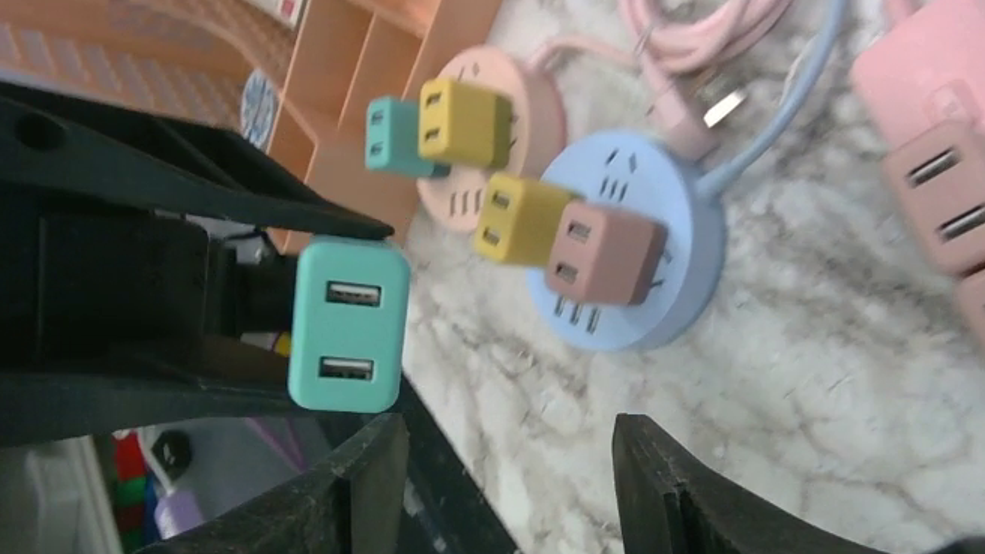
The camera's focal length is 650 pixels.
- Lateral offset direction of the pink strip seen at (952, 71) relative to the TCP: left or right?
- right
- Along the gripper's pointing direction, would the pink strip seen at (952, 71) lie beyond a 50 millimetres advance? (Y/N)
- Y
